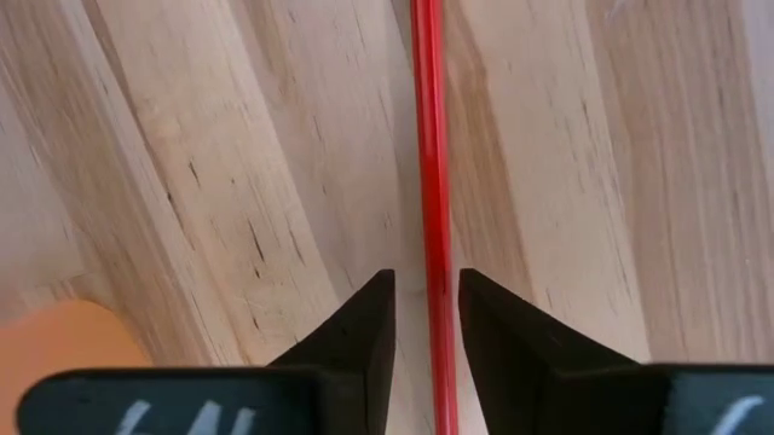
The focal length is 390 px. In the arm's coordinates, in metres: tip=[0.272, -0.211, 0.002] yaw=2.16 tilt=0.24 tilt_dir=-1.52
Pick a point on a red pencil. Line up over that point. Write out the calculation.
Red pencil: pixel (433, 106)
Going straight down, the gripper lands at: (434, 275)
Error right in the picture ≈ -0.001 m
Error up in the picture ≈ 0.047 m
Picture right, in the arm's axes = (cos(yaw), sin(yaw)) = (cos(2.16), sin(2.16)) = (-0.556, 0.831)
Picture up, in the arm's axes = (-sin(yaw), cos(yaw)) = (-0.831, -0.556)
Move = error right × picture right + error up × picture up = -0.001 × (-0.556, 0.831) + 0.047 × (-0.831, -0.556) = (-0.039, -0.027) m
Goal = tip + move = (0.272, -0.211) + (-0.039, -0.027) = (0.233, -0.238) m
Length of the move = √((-0.039)² + (-0.027)²) = 0.047 m
Lined up to begin with (within 0.02 m)? 0.047 ≥ 0.02, so no
